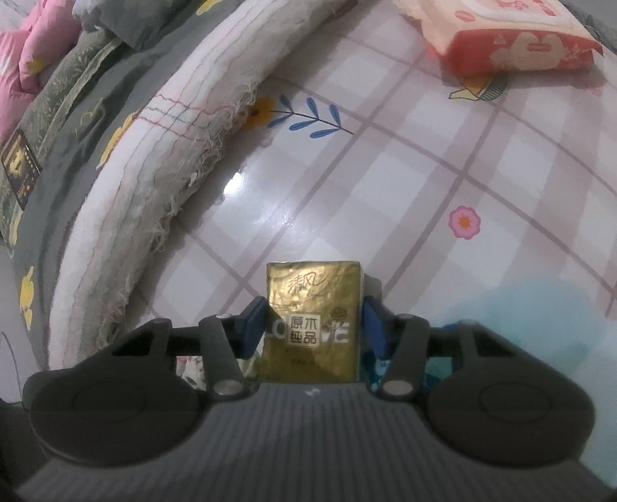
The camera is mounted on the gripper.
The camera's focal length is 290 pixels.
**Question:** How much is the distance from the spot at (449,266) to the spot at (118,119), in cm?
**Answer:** 32.4 cm.

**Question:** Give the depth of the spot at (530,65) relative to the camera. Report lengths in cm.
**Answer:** 15.4 cm.

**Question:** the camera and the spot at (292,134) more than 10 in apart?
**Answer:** No.

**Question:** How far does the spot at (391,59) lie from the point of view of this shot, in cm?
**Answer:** 20.4 cm.

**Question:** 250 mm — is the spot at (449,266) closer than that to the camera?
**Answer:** Yes.

